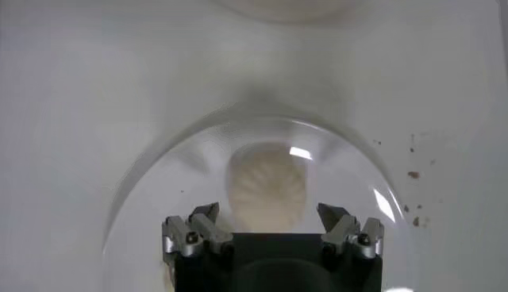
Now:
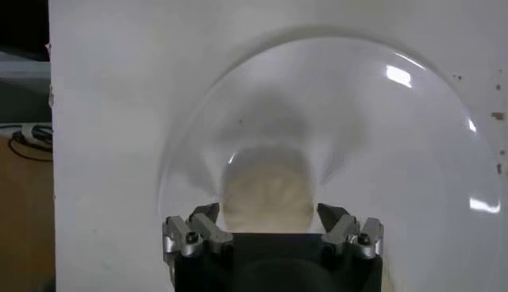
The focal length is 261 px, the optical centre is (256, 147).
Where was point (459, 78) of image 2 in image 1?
[379, 143]
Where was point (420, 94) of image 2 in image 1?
[344, 161]
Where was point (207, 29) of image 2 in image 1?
[150, 107]
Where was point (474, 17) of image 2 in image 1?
[387, 91]
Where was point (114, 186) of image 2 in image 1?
[57, 258]
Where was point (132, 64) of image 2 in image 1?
[77, 140]
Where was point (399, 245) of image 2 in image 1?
out of view
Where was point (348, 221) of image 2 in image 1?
on the gripper
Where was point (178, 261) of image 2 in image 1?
on the gripper
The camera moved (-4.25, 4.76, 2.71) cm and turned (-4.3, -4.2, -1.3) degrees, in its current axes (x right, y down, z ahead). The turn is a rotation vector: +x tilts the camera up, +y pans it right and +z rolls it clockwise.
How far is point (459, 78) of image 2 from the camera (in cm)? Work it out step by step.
Match in image 1: (379, 143)
Lens distortion: small
Corrected for the turn = (379, 143) rotated by (4.3, 4.2, 1.3) degrees = (404, 126)
Shift in x = 404 − 459 = -55 px
Pixels from centre = 404 − 256 = 148 px
Depth = (focal length × move right − pixels from centre × move ahead) ÷ shift = (261 × (-4.25) − 148 × 2.71) ÷ (-55) = (-1109.25 − 401.08) ÷ (-55) = -1510.33 ÷ (-55) = 27.5 cm
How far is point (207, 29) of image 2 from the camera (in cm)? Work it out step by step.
Match in image 1: (150, 107)
Lens distortion: small
Corrected for the turn = (150, 107) rotated by (4.3, 4.2, 1.3) degrees = (171, 86)
Shift in y = 86 − 29 = 57 px
Pixels from centre = 86 − 147 = -61 px
Depth = (focal length × move down − pixels from centre × move ahead) ÷ shift = (261 × 4.76 − (-61) × 2.71) ÷ 57 = (1242.36 − (-165.31)) ÷ 57 = 1407.67 ÷ 57 = 24.7 cm
